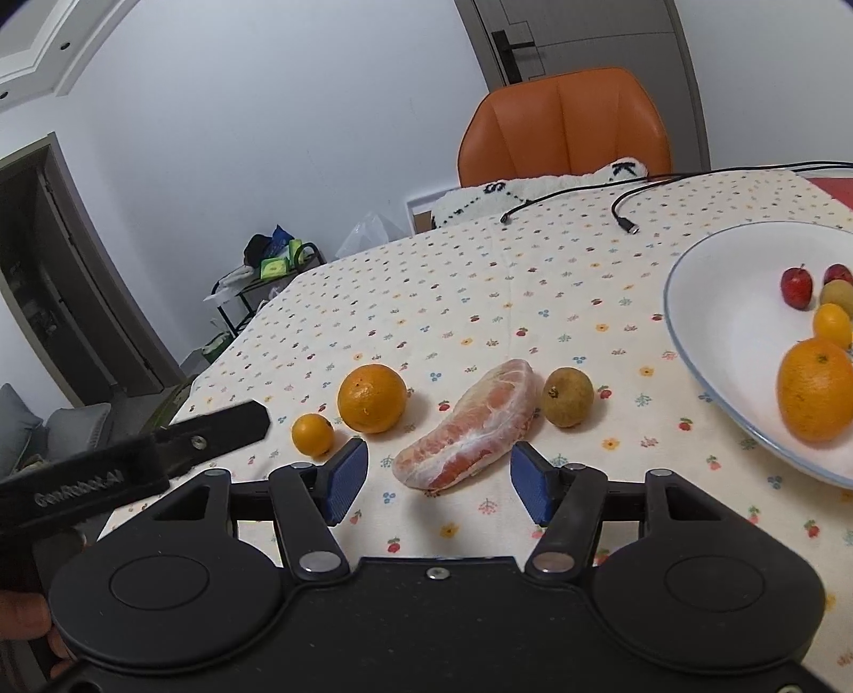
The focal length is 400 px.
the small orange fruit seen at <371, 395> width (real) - 3.9 centimeters
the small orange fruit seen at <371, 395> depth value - 20.8 centimeters
